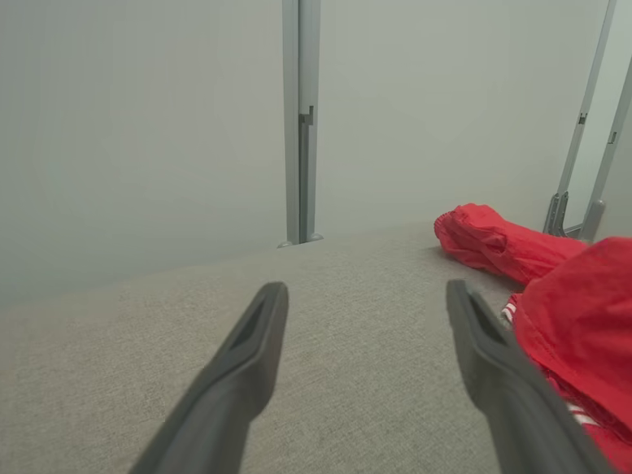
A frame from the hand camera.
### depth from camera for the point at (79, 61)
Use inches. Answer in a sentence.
Measured from the camera, the point at (79, 61) is 22.7 inches away.

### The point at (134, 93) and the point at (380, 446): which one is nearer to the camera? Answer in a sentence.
Looking at the point at (134, 93) and the point at (380, 446), what sits nearer the lens is the point at (380, 446).

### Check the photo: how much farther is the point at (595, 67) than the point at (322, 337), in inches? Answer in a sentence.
The depth of the point at (595, 67) exceeds that of the point at (322, 337) by 30.0 inches.

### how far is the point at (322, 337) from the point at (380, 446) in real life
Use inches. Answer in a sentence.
From the point at (380, 446) to the point at (322, 337) it is 4.1 inches.

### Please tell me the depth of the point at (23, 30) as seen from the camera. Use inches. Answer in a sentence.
From the viewpoint of this photo, the point at (23, 30) is 21.2 inches away.

